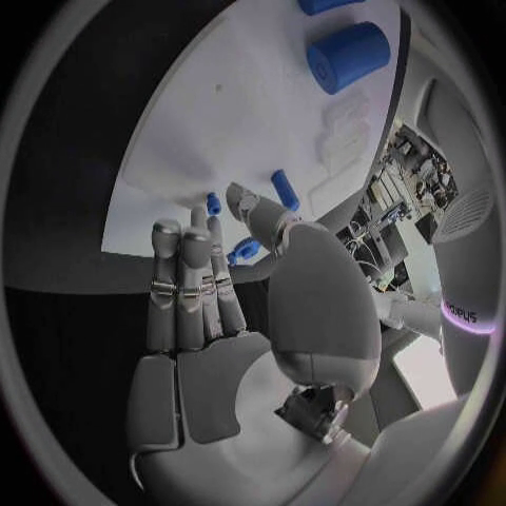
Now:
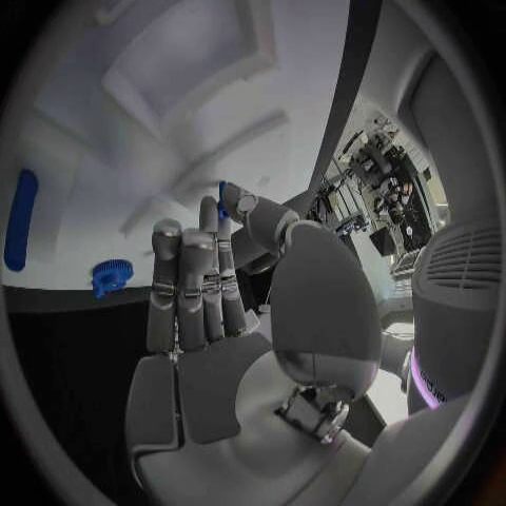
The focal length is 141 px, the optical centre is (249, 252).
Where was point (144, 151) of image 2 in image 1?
[311, 175]
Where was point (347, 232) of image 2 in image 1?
[392, 221]
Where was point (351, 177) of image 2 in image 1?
[391, 163]
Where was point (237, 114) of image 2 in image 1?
[343, 161]
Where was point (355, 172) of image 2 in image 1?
[394, 157]
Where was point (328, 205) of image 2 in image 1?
[371, 195]
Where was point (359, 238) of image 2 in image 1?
[405, 227]
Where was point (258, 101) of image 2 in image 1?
[351, 155]
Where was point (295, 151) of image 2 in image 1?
[359, 170]
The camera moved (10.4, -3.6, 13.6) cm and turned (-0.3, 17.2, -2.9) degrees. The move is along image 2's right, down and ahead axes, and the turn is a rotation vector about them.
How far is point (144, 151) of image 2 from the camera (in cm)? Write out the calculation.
In image 1: (311, 175)
Lens distortion: too large to triangulate
Depth ≈ 6.7 cm
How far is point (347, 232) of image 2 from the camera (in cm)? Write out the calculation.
In image 1: (392, 221)
Lens distortion: too large to triangulate
Depth ≈ 131.8 cm
